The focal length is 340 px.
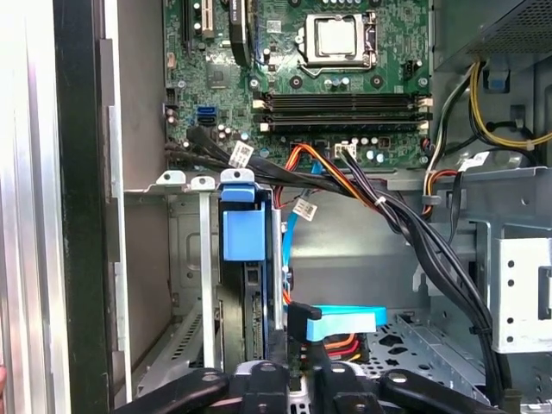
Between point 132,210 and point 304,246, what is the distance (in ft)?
0.55

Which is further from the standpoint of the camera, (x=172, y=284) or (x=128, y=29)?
(x=172, y=284)

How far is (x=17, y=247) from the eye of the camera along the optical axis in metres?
0.33

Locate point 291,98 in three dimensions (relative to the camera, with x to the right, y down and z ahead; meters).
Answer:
(0.013, -0.101, 0.307)

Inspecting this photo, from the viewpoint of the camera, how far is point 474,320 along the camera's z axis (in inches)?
8.25

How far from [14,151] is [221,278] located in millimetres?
284

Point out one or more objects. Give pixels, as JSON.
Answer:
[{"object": "flat light-blue data cable", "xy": [346, 320]}]

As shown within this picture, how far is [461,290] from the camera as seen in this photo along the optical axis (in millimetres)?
213

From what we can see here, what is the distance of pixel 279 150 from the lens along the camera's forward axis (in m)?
0.31

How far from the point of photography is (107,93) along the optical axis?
162mm

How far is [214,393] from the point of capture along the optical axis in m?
0.10

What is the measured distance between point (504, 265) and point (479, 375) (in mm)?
100

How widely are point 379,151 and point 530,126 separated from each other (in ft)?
0.50

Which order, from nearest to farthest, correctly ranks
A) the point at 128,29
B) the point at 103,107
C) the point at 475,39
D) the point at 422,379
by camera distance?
1. the point at 422,379
2. the point at 103,107
3. the point at 128,29
4. the point at 475,39

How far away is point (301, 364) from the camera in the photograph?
145 millimetres

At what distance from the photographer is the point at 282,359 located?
12.8 cm

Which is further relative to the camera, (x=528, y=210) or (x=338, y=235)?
(x=338, y=235)

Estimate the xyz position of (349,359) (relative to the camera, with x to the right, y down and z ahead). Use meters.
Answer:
(0.039, 0.078, 0.178)
